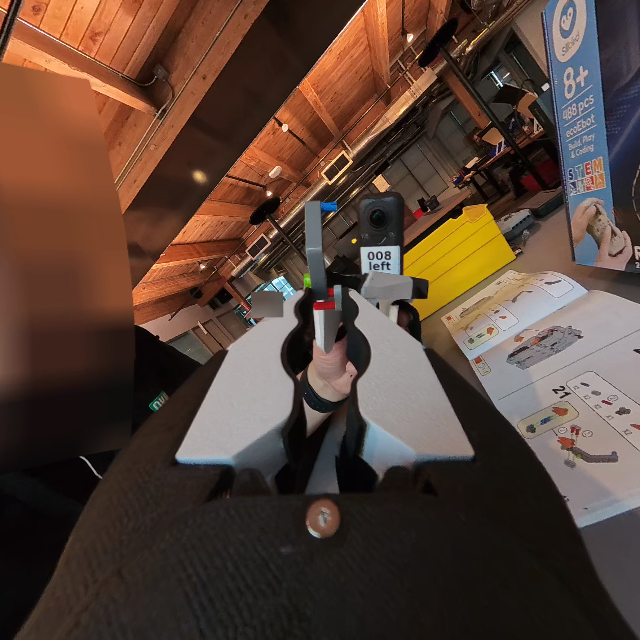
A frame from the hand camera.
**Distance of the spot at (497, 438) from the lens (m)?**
It's roughly 0.07 m from the lens.

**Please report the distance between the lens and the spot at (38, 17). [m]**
Its depth is about 2.00 m.

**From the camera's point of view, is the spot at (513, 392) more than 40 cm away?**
Nope.

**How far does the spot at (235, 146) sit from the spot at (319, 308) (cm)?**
About 344 cm, straight-line.

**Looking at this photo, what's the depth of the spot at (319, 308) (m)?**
The camera is 0.15 m from the spot at (319, 308).

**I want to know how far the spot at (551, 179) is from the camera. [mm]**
Approximately 3119 mm.

